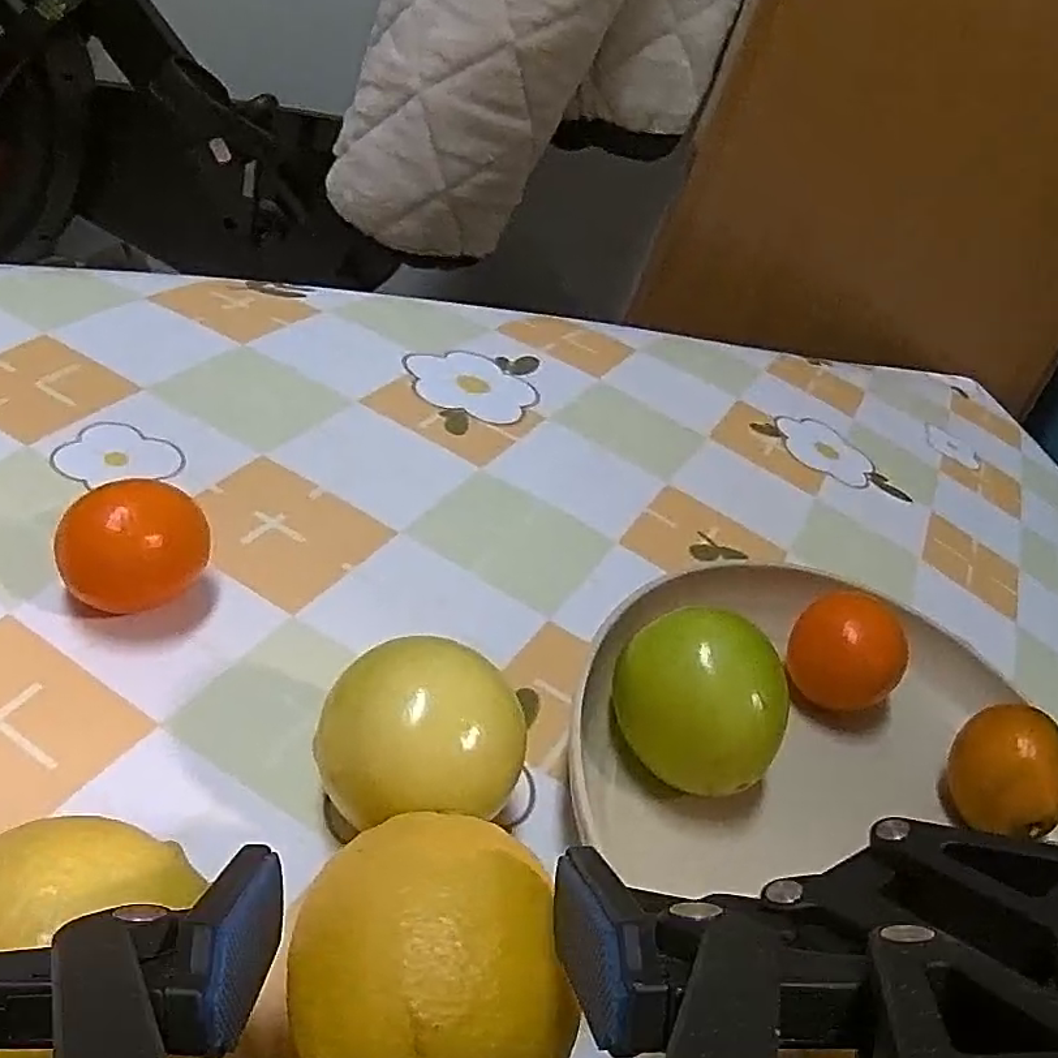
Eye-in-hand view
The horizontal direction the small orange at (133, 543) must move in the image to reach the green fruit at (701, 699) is right.
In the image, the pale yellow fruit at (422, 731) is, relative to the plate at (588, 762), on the left.
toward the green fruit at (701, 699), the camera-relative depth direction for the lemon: farther
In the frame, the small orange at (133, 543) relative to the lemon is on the left.
